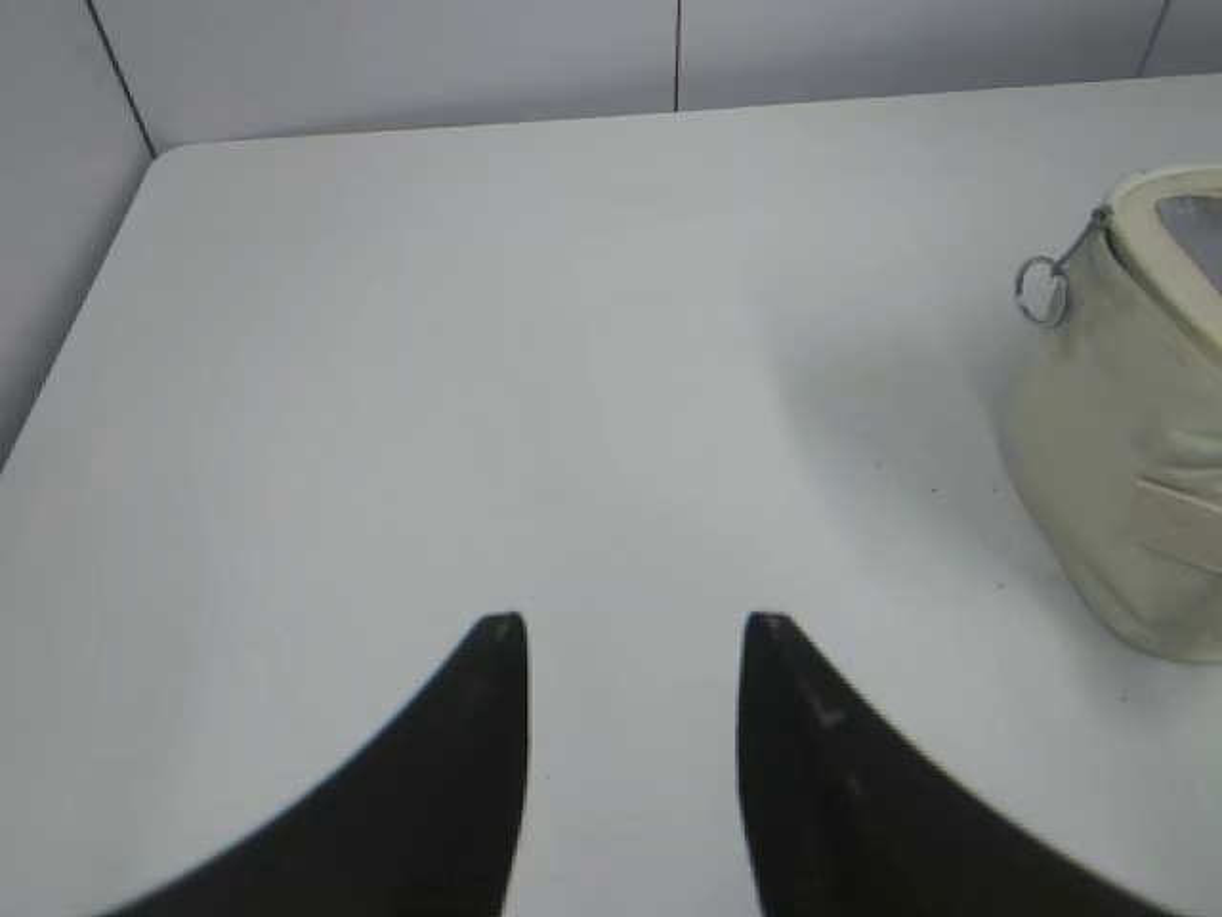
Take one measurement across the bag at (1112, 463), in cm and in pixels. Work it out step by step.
True size ≈ 18.0 cm
Edge pixels: (1112, 191), (1112, 627)
Size in the image = 627 − 191 = 436 px
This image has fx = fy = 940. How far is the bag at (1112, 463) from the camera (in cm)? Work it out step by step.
Distance from the camera = focal length × true size ÷ size in the image = 940 × 18.0 ÷ 436 = 38.8 cm
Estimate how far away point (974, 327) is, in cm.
54.0
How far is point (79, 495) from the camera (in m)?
0.476
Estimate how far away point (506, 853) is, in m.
0.104
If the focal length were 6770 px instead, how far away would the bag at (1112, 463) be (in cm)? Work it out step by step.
Distance from the camera = focal length × true size ÷ size in the image = 6770 × 18.0 ÷ 436 = 279.5 cm
